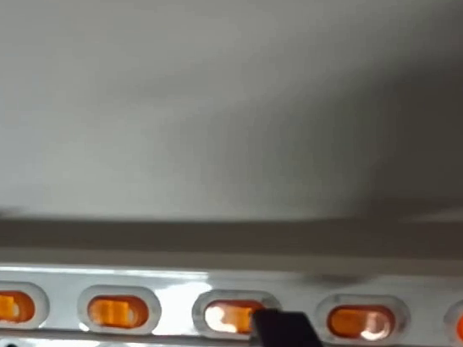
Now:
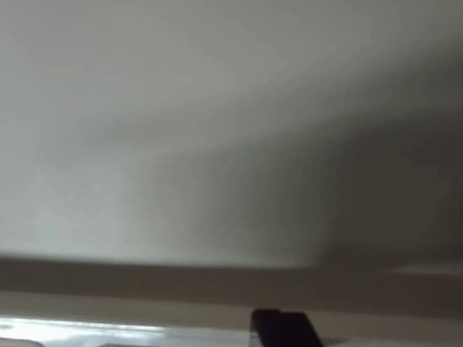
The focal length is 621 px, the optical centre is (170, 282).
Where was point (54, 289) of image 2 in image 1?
[153, 247]
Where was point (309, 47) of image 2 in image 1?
[386, 18]
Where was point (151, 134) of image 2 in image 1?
[241, 104]
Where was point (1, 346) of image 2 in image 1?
[117, 294]
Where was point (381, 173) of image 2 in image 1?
[454, 130]
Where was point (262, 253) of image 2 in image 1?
[344, 208]
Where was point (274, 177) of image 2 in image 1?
[354, 138]
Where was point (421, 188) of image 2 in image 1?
out of view
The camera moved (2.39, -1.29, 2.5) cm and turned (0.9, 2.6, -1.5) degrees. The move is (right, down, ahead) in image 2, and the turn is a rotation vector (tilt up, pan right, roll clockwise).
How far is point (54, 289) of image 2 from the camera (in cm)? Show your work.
In image 1: (153, 247)
Lens distortion: small
Corrected for the turn = (153, 247) rotated by (-0.9, -2.6, 1.5) degrees = (126, 256)
Disparity in x = 126 - 54 = 72 px
Pixels from centre = 126 - 170 = -44 px
Depth = (focal length * move right - pixels from centre * move ahead) / disparity = (621 * 2.39 - (-44) * 2.5) / 72 = (1484.19 - (-110)) / 72 = 1594.19 / 72 = 22.1 cm
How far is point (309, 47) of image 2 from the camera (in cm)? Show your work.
In image 1: (386, 18)
Lens distortion: small
Corrected for the turn = (386, 18) rotated by (-0.9, -2.6, 1.5) degrees = (360, 38)
Disparity in x = 360 - 309 = 51 px
Pixels from centre = 360 - 170 = 190 px
Depth = (focal length * move right - pixels from centre * move ahead) / disparity = (621 * 2.39 - 190 * 2.5) / 51 = (1484.19 - 475) / 51 = 1009.19 / 51 = 19.8 cm
